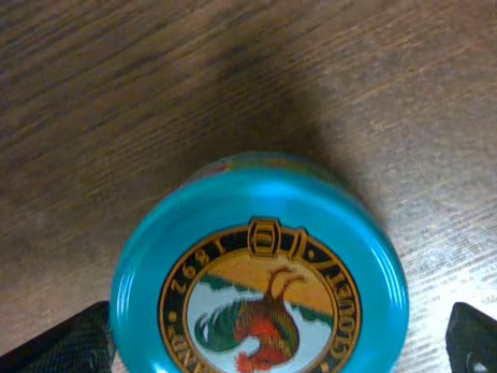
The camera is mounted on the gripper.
how far should the hand go to the side and up or down to be in front of the blue-lidded tin at (260, 274) left 0.5 cm; up 1.9 cm
